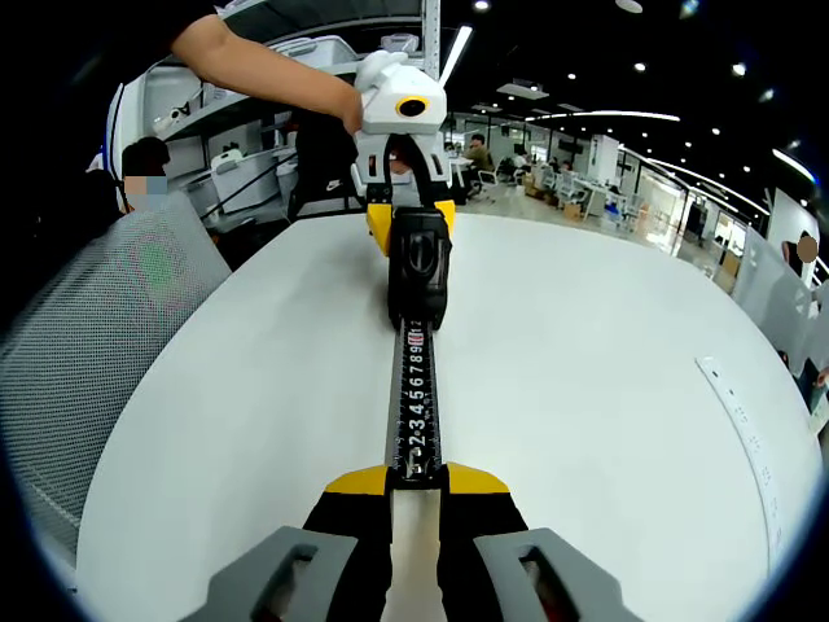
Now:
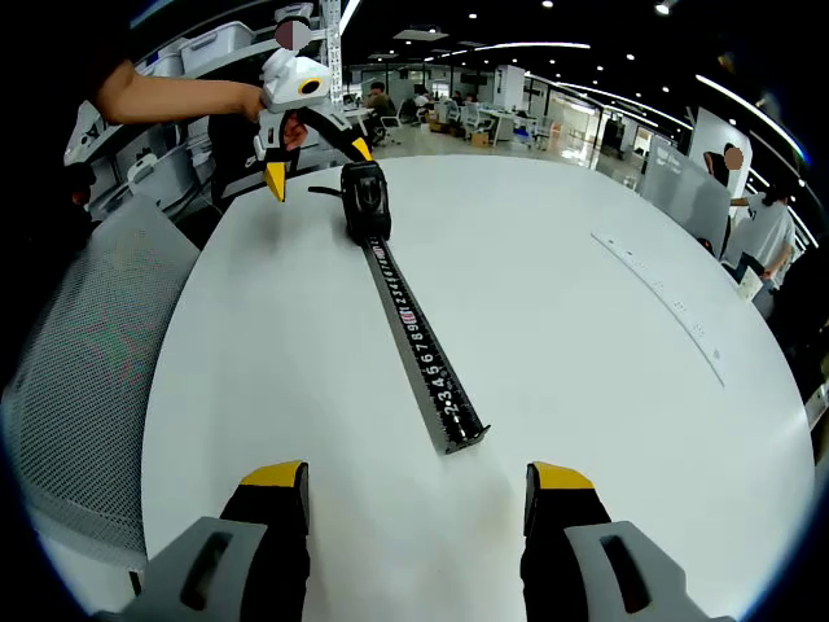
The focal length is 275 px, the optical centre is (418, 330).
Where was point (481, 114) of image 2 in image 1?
[575, 184]
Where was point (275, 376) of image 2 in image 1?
[216, 486]
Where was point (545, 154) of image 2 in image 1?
[633, 236]
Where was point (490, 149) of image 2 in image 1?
[580, 223]
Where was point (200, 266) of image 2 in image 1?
[220, 290]
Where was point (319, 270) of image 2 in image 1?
[326, 351]
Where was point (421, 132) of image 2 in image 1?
[516, 194]
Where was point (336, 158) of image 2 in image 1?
[416, 202]
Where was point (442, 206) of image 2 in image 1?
[520, 291]
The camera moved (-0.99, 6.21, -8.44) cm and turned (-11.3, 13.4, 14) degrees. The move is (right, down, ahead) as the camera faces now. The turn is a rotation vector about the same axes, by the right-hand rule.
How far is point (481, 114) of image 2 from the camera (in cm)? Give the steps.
Same point in image 1: (575, 184)
Lens distortion: too large to triangulate
Estimated depth: about 332.0 cm
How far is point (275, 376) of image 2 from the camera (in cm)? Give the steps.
Same point in image 1: (216, 486)
Lens distortion: too large to triangulate
Estimated depth: about 18.0 cm
